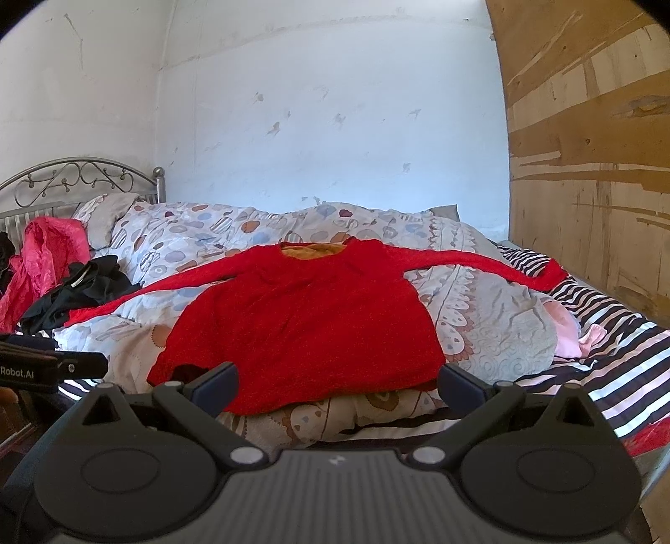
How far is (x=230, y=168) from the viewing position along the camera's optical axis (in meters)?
1.82

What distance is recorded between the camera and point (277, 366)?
1.022 ft

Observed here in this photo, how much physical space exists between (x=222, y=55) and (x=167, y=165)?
90.1cm

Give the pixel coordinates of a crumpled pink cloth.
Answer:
[46, 260]

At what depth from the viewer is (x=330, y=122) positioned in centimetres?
162.6

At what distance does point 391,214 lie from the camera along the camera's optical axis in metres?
1.01

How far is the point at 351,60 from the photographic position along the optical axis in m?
1.48

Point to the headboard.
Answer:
(80, 180)

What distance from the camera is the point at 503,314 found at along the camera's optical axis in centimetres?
37.0

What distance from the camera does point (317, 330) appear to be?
0.36m

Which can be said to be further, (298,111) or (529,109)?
(298,111)

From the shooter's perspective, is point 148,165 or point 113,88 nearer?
point 113,88

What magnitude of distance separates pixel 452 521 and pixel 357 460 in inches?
0.90

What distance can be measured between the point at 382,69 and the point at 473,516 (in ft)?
6.47

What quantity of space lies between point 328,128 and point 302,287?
146.6 cm

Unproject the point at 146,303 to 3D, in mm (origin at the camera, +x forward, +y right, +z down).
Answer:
(528, -378, 24)

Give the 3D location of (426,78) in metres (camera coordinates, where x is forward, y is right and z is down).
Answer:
(1.436, 0.506, -1.232)

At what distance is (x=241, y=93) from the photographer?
164.8 centimetres
